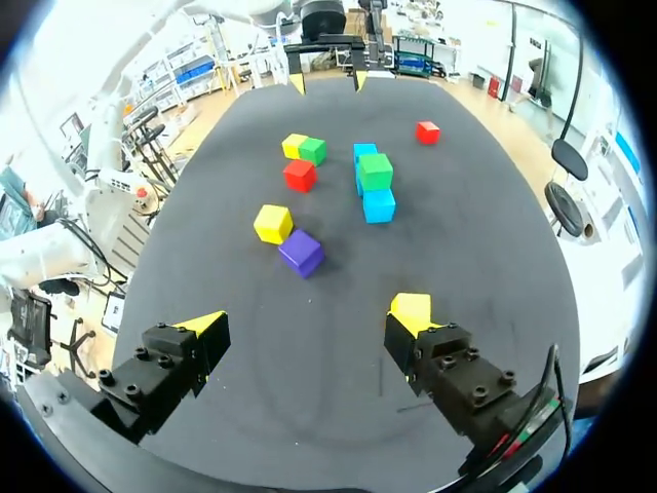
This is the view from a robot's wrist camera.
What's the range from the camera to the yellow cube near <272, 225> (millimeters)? 217
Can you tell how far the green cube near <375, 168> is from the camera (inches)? 8
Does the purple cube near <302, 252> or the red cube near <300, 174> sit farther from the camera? red cube
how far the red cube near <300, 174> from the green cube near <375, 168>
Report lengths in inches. 4
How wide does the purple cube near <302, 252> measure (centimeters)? 4
